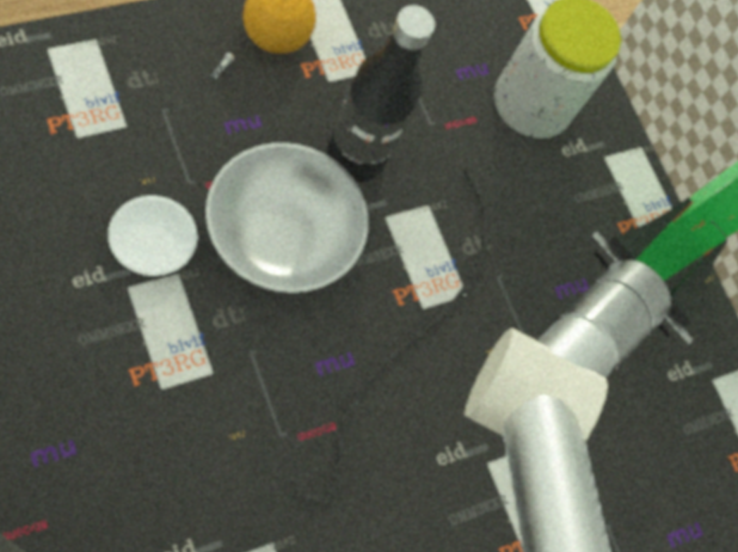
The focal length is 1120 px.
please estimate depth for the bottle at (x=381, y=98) 96.3 cm
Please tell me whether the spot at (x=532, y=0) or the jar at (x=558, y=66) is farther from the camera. the spot at (x=532, y=0)
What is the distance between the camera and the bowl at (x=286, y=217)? 106.2 cm
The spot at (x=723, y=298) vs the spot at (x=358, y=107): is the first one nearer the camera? nope
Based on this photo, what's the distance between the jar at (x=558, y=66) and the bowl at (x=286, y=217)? 29.3 cm
